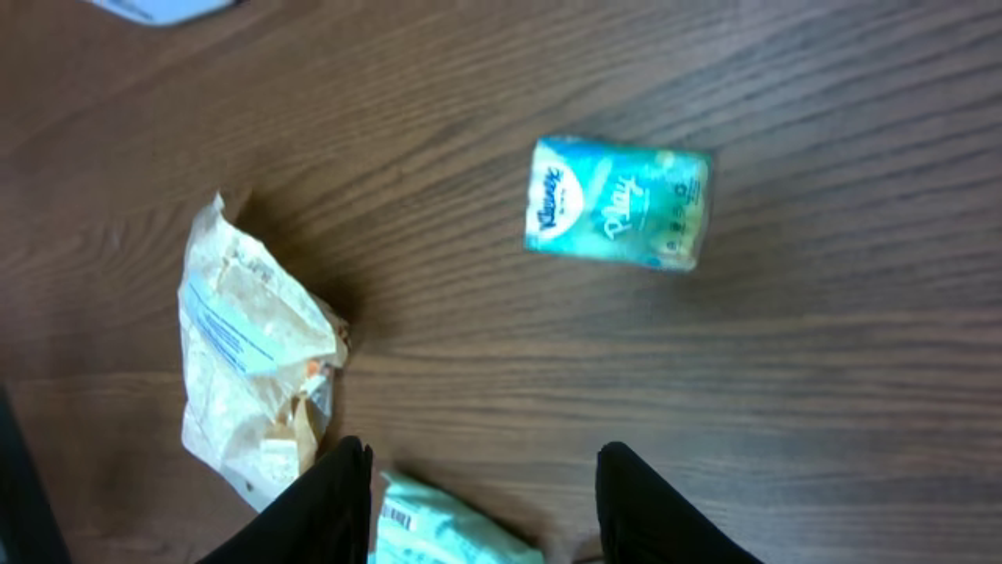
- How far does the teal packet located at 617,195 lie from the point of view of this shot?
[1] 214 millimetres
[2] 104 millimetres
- [1] 214 millimetres
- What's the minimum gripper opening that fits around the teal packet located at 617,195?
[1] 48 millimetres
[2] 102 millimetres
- [1] 48 millimetres
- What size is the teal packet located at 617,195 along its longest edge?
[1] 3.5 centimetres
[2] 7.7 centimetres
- [2] 7.7 centimetres
